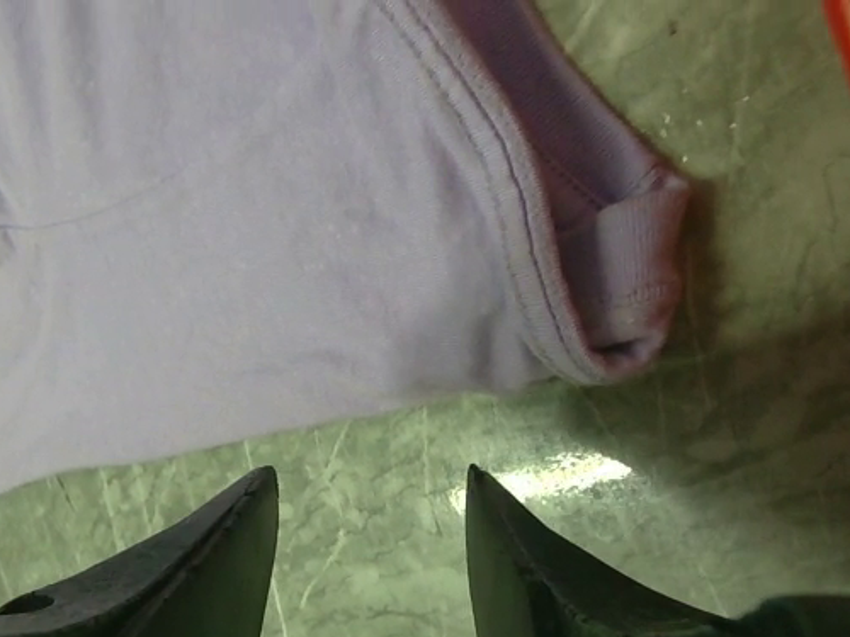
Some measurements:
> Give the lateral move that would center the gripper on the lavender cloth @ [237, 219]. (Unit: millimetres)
Just about 43 mm left.
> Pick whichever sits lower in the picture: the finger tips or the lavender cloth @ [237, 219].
The finger tips are lower in the picture.
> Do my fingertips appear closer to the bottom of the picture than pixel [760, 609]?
No.
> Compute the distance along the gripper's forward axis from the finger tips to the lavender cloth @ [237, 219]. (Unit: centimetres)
9.2 cm in the pointing direction.
